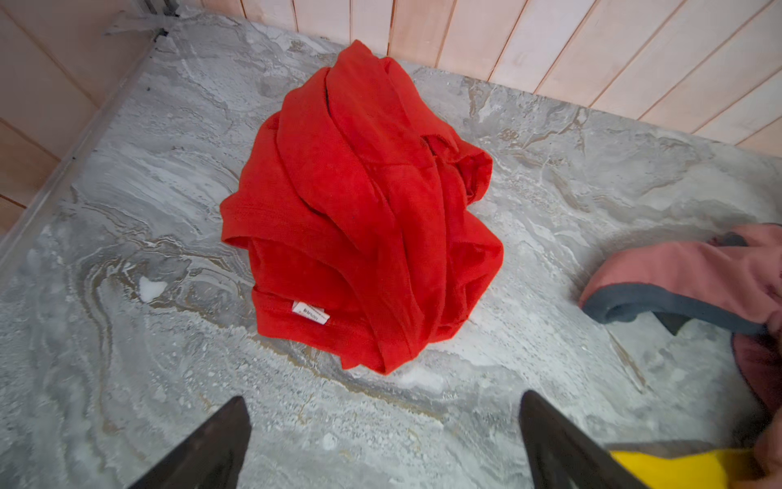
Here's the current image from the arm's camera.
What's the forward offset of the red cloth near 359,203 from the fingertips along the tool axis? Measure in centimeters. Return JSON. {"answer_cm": 11.6}
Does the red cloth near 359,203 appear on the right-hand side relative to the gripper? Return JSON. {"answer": false}
